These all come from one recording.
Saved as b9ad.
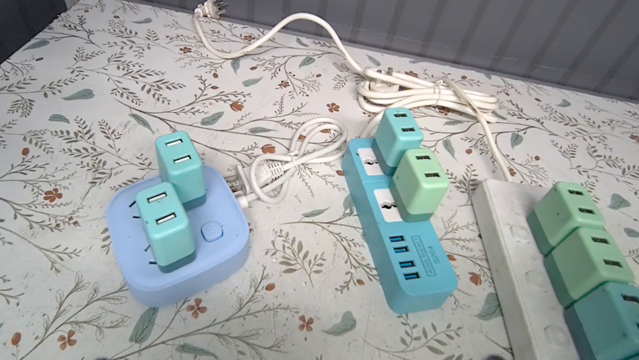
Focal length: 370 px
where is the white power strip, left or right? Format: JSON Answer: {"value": "right"}
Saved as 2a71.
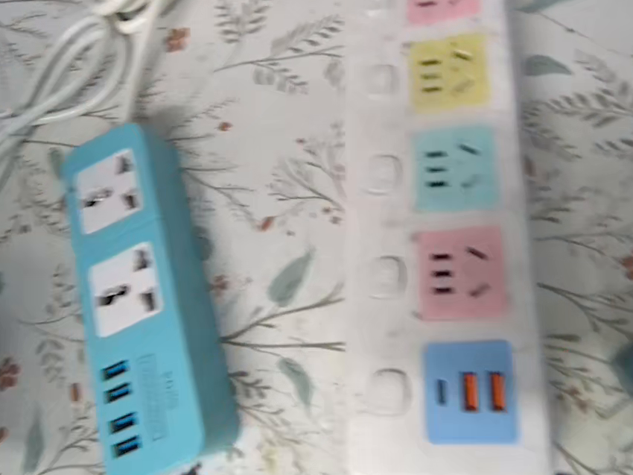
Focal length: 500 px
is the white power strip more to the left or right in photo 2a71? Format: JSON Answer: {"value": "right"}
